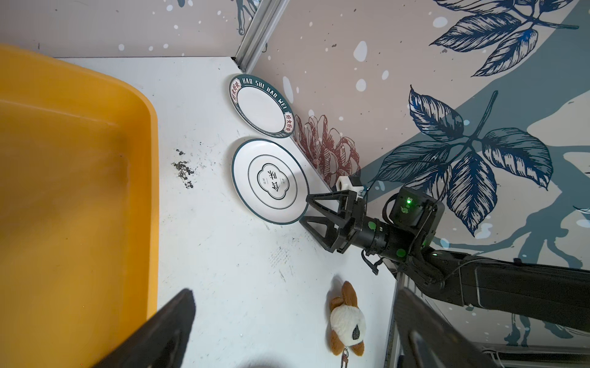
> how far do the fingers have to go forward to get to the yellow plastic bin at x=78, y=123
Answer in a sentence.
To be level with the yellow plastic bin at x=78, y=123, the gripper must still advance 0.206m.
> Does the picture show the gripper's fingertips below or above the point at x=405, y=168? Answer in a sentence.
The gripper's fingertips appear below the point at x=405, y=168 in the picture.
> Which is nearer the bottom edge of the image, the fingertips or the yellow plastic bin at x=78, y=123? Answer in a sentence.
The fingertips are nearer the bottom of the image than the yellow plastic bin at x=78, y=123.
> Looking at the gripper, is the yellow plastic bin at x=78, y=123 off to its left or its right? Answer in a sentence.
The side of the gripper that the yellow plastic bin at x=78, y=123 is on is the left.
